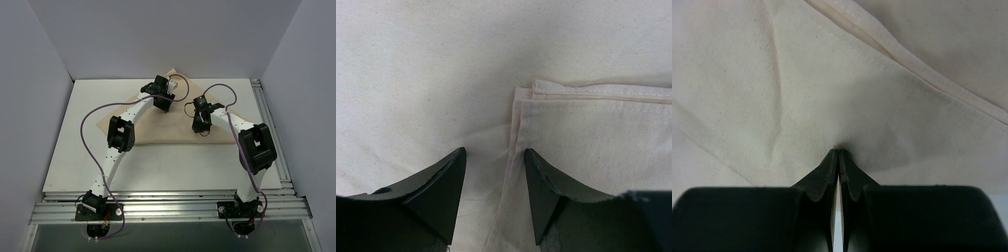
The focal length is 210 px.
How far away from the viewer does point [953, 75] sit, in millimeters? Leave out the unit.
Answer: 154
how about the cloth at [830, 78], is it farther than 80 millimetres from the camera
Answer: yep
What distance separates point [1005, 150] from the camera, in millimeters? Leave out the unit.
Answer: 156
Kindly provide the distance between point [779, 84] and the cloth at [830, 78]. Give it in millimeters. Leave out the unit.
Answer: 41
What's the range from the camera to point [906, 15], in millimeters? Leave out the unit.
Answer: 138
Need depth of point [938, 10] from the camera. Give it in millimeters. Leave out the unit.
Answer: 133
Point [991, 28] is how far from the camera, in millimeters? Leave out the unit.
Answer: 136
What's the depth of point [779, 84] in this frame, in millimeters? Leave out the unit.
Answer: 160
